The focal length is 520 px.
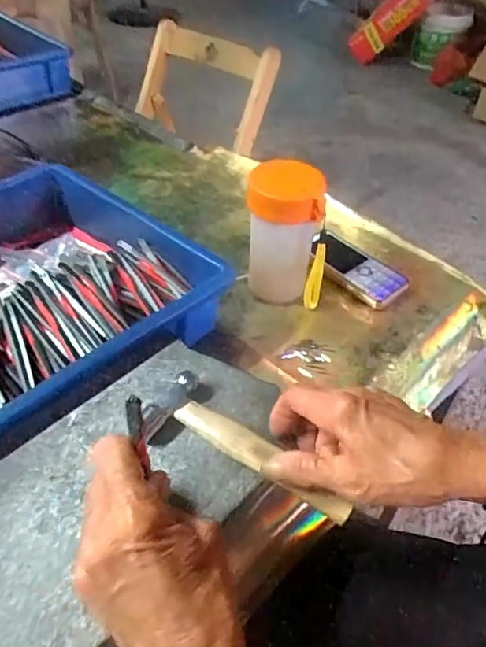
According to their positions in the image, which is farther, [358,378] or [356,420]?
[358,378]

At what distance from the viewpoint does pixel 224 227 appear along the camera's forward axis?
637 mm

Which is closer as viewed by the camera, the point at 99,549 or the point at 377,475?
the point at 99,549

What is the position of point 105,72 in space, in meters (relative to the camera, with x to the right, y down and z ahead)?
(-0.498, -0.913, 1.894)

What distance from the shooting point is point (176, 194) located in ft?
2.223

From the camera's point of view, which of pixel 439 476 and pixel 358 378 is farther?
pixel 358 378

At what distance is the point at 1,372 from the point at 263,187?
0.264m

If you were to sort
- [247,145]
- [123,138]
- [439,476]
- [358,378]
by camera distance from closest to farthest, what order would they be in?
[439,476] → [358,378] → [123,138] → [247,145]

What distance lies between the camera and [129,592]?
22.0 centimetres

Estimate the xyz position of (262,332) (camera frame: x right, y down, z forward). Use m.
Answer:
(0.020, 0.009, 0.516)

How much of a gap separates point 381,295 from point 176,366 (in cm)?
24.9

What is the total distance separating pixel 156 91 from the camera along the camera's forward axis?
1.275 meters

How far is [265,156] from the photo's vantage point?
186.7 cm

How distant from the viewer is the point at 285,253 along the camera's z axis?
517 millimetres

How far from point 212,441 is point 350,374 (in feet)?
0.608

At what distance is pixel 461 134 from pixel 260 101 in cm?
144.1

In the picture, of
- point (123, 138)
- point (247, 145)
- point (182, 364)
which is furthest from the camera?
point (247, 145)

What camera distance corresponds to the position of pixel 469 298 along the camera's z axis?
0.573m

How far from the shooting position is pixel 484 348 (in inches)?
21.52

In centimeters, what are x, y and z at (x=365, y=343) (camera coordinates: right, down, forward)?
(12.1, 2.0, 51.3)

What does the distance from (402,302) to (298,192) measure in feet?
0.600

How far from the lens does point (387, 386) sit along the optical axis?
19.09 inches

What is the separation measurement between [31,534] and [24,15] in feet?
6.483
